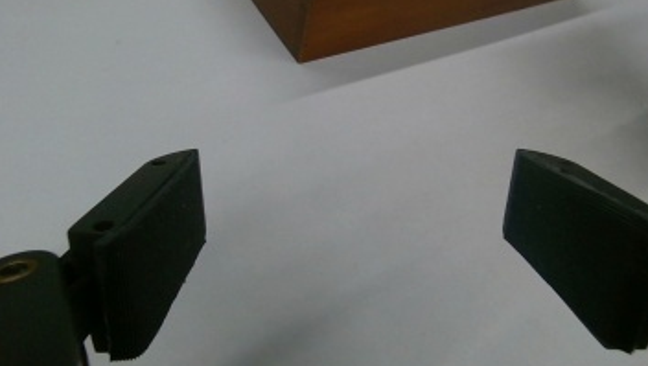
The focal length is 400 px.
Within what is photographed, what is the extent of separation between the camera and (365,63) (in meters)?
0.220

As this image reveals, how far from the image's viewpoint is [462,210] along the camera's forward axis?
180mm

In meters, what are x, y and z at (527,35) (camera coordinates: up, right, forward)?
(0.101, 0.140, 0.268)

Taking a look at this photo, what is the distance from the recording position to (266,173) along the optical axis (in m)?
0.171

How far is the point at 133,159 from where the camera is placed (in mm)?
162

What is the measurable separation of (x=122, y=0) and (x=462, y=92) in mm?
192

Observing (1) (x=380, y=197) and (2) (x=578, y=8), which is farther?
(2) (x=578, y=8)

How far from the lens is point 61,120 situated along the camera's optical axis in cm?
16.5

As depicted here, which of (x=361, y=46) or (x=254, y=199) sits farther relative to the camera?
(x=361, y=46)

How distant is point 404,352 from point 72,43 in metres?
0.200

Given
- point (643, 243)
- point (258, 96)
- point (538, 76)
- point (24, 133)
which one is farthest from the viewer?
point (538, 76)

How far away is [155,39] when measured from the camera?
0.200 m

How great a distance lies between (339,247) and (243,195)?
0.044 meters

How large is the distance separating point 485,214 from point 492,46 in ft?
0.426

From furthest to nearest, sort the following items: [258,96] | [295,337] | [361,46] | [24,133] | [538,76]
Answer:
[538,76]
[361,46]
[258,96]
[24,133]
[295,337]

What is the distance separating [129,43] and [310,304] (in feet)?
0.502

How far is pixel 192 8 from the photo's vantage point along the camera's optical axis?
21.8 cm

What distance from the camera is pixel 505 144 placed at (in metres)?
0.208

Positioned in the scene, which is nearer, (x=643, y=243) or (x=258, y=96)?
(x=643, y=243)

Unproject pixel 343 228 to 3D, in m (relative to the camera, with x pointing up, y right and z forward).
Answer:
(-0.019, 0.008, 0.164)

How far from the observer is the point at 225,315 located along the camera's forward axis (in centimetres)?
13.8

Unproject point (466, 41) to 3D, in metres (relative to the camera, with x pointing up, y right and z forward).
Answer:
(0.091, 0.091, 0.250)

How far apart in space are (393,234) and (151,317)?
10.9 cm
